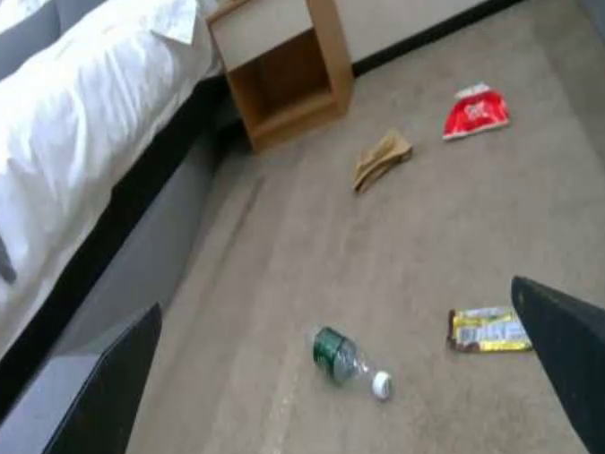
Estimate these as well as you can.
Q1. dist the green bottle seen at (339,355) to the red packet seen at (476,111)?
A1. ~0.69 m

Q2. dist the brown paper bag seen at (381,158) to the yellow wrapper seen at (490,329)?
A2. ~0.59 m

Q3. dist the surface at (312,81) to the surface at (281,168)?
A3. ~0.42 m

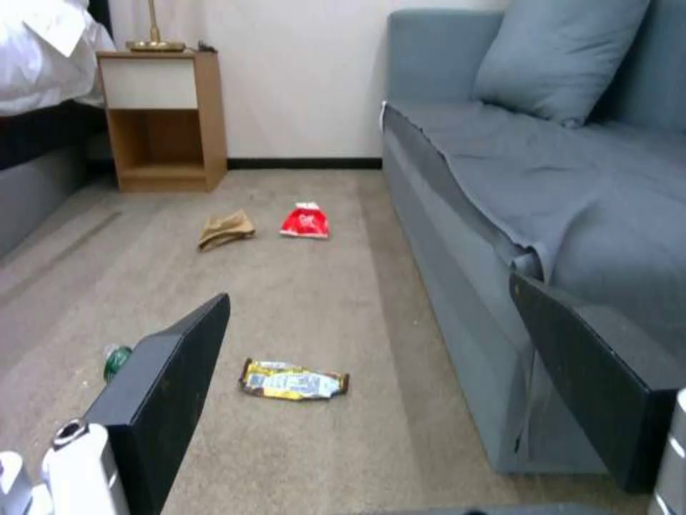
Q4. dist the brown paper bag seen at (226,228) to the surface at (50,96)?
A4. ~0.68 m

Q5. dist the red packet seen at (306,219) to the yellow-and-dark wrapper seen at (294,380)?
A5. ~0.60 m

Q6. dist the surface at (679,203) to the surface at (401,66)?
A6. ~1.27 m

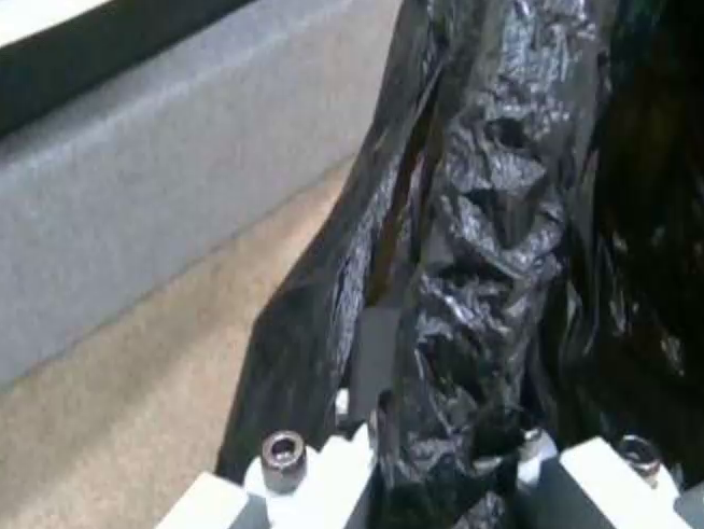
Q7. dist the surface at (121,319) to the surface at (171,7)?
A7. ~0.23 m

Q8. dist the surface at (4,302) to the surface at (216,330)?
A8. ~0.17 m

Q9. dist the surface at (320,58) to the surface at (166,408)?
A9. ~0.27 m

